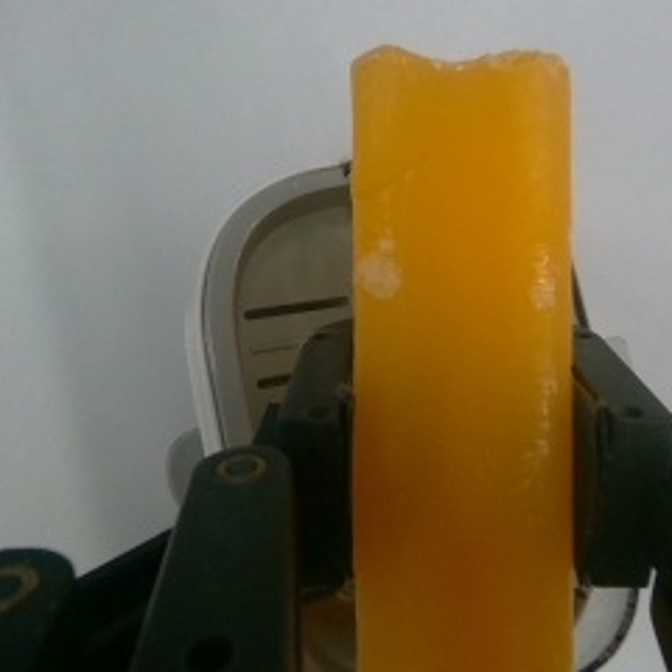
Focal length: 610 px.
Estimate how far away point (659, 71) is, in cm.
19.8
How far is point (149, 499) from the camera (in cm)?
17.8
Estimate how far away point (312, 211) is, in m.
0.13
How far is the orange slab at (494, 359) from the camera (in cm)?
8.1
